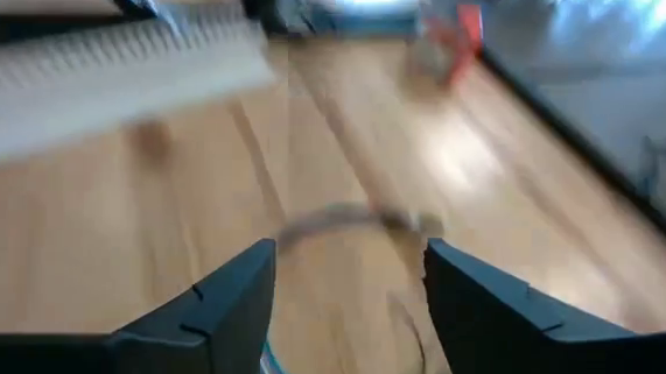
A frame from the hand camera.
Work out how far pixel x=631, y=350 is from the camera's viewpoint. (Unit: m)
0.044 m
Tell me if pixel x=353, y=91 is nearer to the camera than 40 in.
Yes
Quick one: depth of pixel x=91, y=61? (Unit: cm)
38.4 cm
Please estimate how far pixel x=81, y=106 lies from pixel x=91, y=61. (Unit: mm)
59 mm
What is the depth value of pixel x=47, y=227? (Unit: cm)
27.9 cm
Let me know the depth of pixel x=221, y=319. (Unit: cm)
6.1 cm
